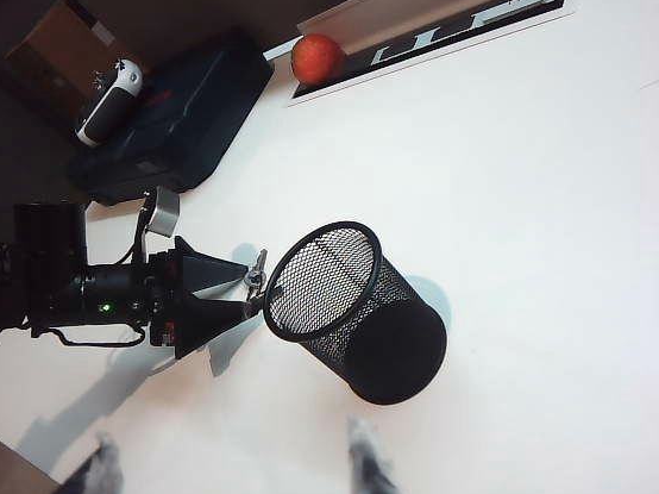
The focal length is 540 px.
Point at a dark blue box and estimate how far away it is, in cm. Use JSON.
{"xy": [179, 111], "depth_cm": 78.6}
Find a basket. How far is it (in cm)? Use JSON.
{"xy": [356, 312], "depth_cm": 31.3}
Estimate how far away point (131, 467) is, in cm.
51.1
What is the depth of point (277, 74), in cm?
88.0
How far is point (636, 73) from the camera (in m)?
0.413
